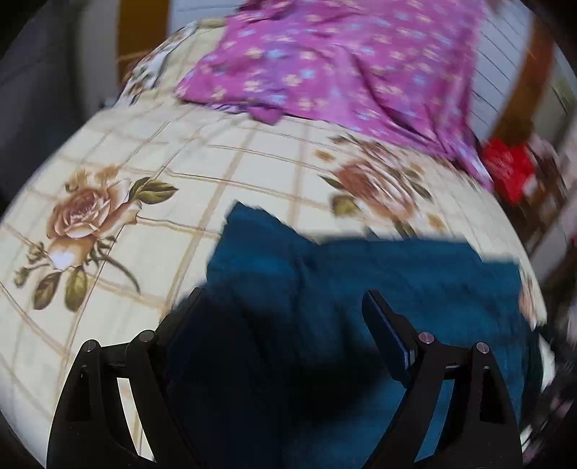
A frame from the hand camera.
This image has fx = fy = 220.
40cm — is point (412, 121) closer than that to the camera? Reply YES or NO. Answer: NO
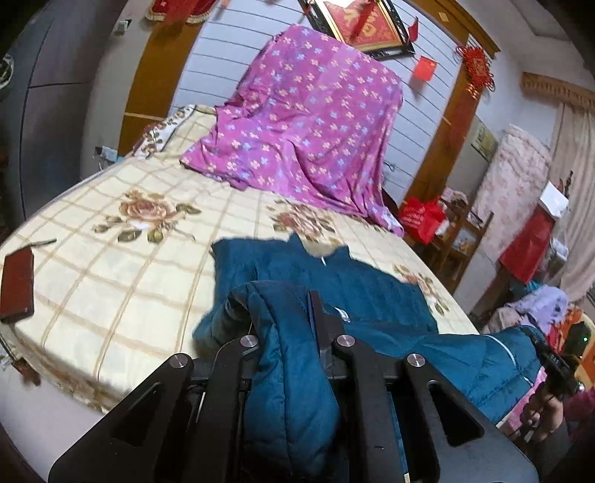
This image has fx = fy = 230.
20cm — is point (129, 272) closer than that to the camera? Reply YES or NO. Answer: NO
